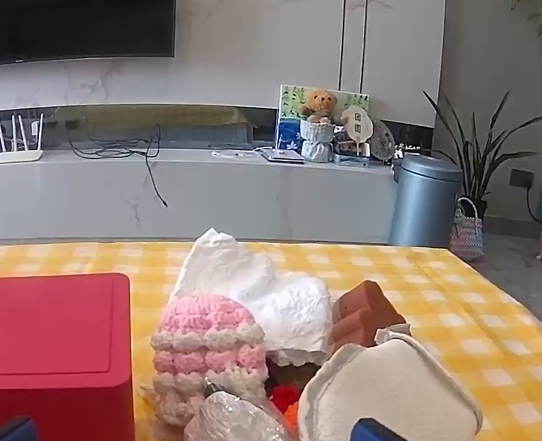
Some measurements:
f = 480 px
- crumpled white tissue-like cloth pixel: <268, 290>
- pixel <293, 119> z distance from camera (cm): 185.8
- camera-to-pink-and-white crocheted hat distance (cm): 30.3
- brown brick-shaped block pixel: <362, 301>
